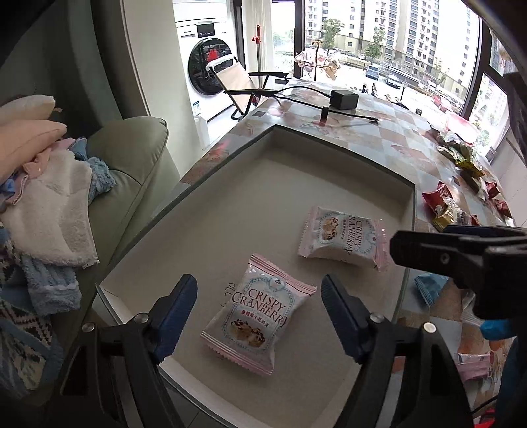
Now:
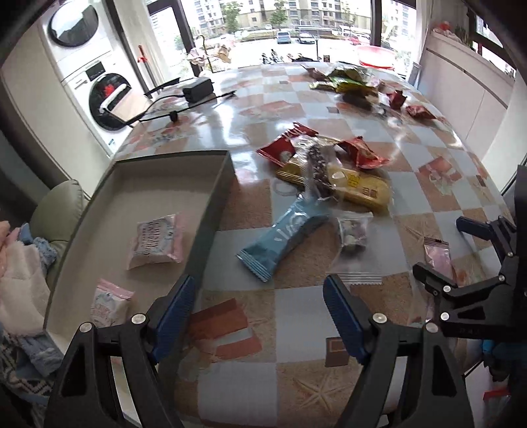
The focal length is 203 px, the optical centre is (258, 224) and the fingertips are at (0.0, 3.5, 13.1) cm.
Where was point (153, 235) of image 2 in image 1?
[355, 232]
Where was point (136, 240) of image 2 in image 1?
[328, 228]
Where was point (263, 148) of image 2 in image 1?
[425, 194]
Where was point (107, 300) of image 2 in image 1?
[276, 289]
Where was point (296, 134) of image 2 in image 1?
[445, 194]
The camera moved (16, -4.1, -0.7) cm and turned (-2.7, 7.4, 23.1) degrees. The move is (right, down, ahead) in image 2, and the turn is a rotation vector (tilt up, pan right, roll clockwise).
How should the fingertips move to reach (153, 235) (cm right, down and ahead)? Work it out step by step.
Same point in image 1: (355, 232)
Lens distortion: too large to triangulate
Depth ≈ 18.0 cm
Right of the camera ≈ -10.3 cm
Down from the camera ≈ 1.0 cm
Offset = (right, down, depth) - fingertips = (-10.3, 1.0, 18.0) - (0.0, 3.5, 13.1) = (-10.3, -2.5, 4.9) cm
Between the fingers? no
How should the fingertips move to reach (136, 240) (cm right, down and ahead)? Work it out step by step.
Same point in image 1: (328, 228)
Lens distortion: too large to triangulate
Depth ≈ 18.2 cm
Right of the camera ≈ -12.6 cm
Down from the camera ≈ 1.6 cm
Offset = (right, down, depth) - fingertips = (-12.6, 1.6, 18.2) - (0.0, 3.5, 13.1) = (-12.6, -1.9, 5.1) cm
Between the fingers? no
